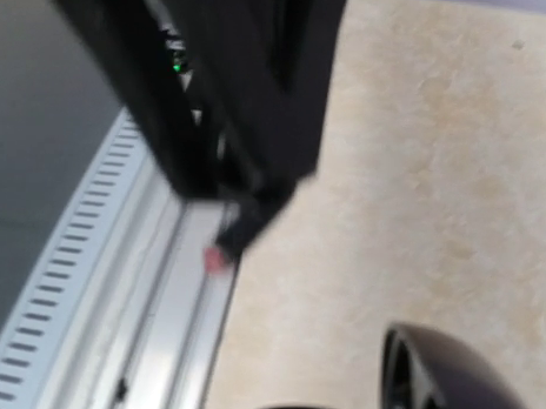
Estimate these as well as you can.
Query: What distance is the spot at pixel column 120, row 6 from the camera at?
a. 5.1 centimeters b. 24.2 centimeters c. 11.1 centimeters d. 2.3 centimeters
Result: c. 11.1 centimeters
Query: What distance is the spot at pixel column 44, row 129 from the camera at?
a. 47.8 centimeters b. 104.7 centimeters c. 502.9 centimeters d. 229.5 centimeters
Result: a. 47.8 centimeters
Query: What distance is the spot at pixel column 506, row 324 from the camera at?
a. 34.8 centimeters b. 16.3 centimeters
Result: a. 34.8 centimeters
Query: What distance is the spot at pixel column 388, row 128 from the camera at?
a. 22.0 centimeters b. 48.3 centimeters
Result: b. 48.3 centimeters
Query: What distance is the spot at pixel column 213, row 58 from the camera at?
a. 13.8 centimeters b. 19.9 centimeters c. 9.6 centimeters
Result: c. 9.6 centimeters
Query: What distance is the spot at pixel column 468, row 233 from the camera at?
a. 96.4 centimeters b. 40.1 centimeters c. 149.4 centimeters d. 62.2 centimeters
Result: b. 40.1 centimeters
